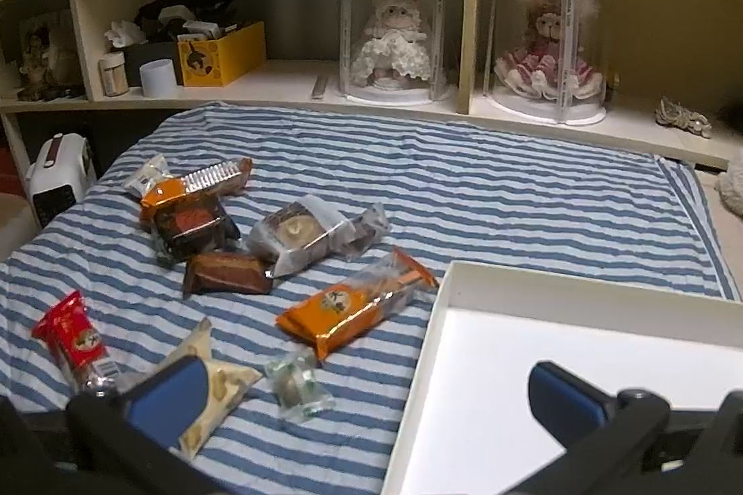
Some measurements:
The photo shows the shallow white cardboard tray located at (469, 436), relative to the orange packet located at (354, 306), on the right.
the on-screen vertical direction for getting the shallow white cardboard tray located at (469, 436) to the orange packet is up
